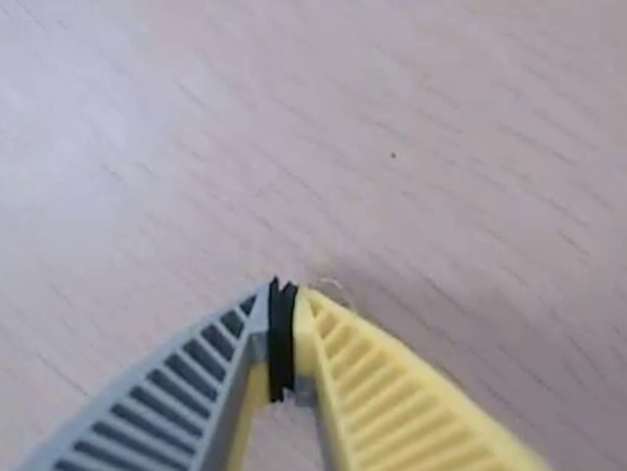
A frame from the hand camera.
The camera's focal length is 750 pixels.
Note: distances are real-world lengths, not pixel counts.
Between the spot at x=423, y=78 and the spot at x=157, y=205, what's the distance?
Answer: 51 millimeters
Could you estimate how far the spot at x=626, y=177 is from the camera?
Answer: 121 millimeters
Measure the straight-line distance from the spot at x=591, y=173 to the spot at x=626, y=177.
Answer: 5 millimeters
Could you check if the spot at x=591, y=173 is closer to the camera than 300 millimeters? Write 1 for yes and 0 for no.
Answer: 1
